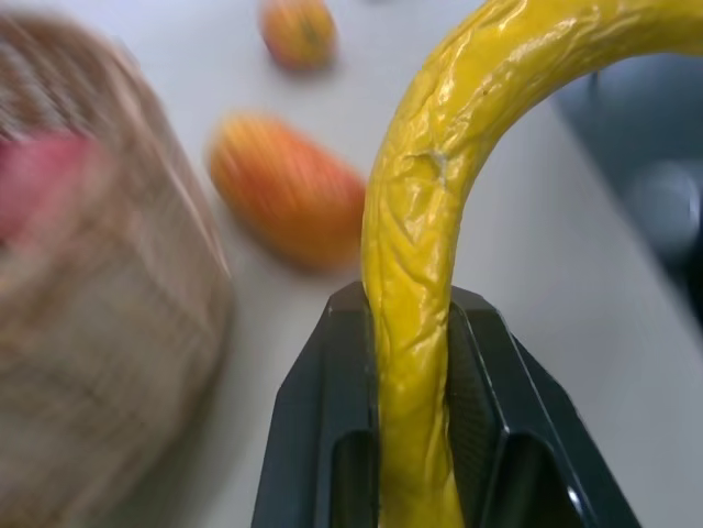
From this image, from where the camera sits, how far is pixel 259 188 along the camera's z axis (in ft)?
0.676

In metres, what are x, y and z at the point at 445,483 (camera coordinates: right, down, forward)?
(0.015, 0.035, 0.069)

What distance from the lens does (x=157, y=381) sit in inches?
5.85

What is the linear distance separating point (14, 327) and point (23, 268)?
13 mm

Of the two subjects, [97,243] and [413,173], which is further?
[97,243]

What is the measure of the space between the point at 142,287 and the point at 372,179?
0.273 feet

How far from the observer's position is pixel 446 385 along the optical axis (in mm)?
72

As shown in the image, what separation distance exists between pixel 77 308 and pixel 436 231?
90 mm

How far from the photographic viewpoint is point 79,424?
0.405 ft

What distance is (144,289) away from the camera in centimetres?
13.1

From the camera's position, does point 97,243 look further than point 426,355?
Yes

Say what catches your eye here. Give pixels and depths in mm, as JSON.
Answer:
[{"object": "banana", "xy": [413, 276], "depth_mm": 75}]

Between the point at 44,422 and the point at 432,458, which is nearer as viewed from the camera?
the point at 432,458

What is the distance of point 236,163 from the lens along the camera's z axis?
0.213 meters

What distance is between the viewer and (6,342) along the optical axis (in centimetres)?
9.3

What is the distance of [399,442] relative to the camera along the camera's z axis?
0.229ft

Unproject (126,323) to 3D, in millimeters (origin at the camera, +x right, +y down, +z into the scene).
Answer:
(-66, 17, 127)

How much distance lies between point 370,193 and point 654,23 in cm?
6.1
